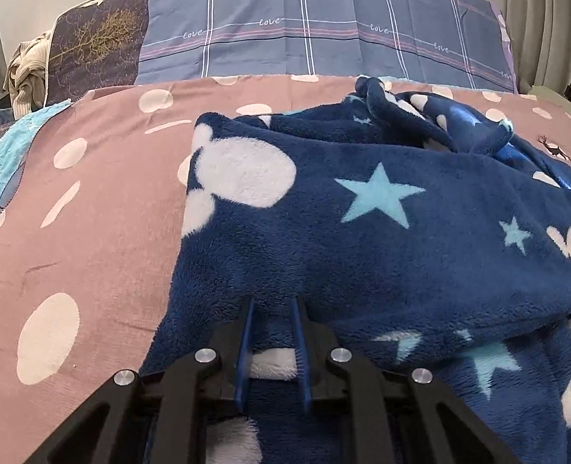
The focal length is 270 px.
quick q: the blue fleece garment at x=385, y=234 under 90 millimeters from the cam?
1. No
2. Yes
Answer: 1.
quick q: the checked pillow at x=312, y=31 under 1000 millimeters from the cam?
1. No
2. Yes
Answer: 2.
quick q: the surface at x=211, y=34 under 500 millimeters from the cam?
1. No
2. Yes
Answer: 1.
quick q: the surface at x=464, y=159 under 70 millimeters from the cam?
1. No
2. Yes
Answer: 1.
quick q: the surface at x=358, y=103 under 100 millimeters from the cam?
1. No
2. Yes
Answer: 1.
